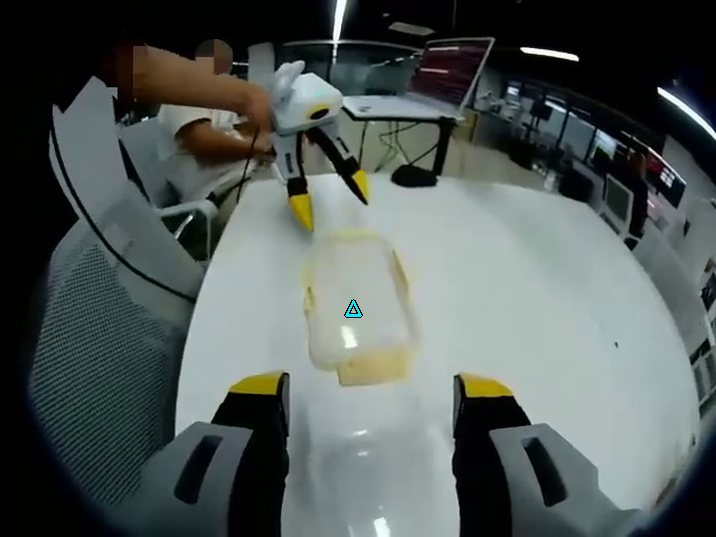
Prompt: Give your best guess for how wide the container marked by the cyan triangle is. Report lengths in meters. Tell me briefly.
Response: Roughly 0.113 m.

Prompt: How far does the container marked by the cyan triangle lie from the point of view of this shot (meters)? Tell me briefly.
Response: Looks like 0.242 m.

